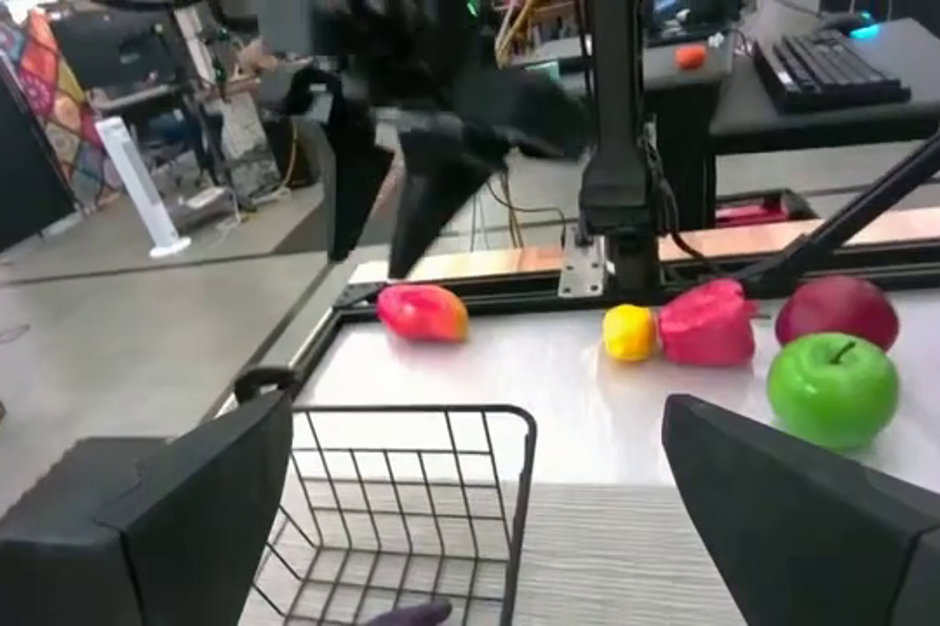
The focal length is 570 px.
The red apple at 836,305 would end up on which side, right or left, if the picture were turned through 360°?
A) right
B) left

A)

After flipping this image so left swaps with right, is the green apple at 832,372 on the left or right?
A) right
B) left

B)

